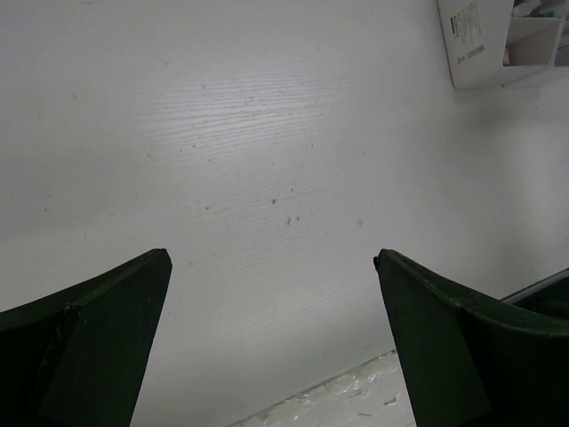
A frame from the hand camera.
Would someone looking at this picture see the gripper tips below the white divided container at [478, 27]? Yes.
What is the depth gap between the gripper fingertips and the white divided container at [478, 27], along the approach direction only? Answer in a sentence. For the fingertips to be even with the white divided container at [478, 27], the arm must advance 363 millimetres.
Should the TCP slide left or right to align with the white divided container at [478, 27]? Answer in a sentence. To center on the white divided container at [478, 27], the arm must translate right.
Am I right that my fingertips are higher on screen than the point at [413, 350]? Yes.
